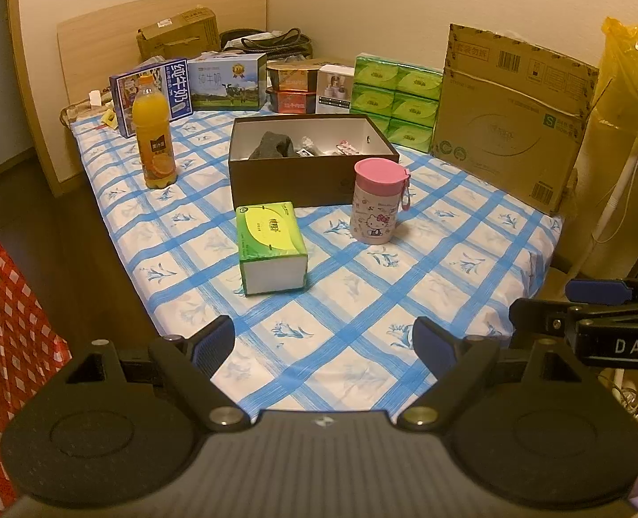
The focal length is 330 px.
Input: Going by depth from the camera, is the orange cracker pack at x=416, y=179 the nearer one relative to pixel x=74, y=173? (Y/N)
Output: There isn't an orange cracker pack in this view.
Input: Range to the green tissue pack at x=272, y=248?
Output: roughly 47.4 cm
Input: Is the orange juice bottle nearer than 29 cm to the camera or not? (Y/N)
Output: N
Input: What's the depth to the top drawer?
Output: I can't answer that: there isn't a top drawer in the photo.
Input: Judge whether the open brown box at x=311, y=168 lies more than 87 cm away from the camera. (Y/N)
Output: N
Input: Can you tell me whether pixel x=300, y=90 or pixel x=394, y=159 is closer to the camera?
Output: pixel x=394, y=159
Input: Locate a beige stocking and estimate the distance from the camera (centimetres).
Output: I can't find the beige stocking in this picture.
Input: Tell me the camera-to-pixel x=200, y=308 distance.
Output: roughly 48.7 cm
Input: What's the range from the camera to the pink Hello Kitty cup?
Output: roughly 55.4 cm
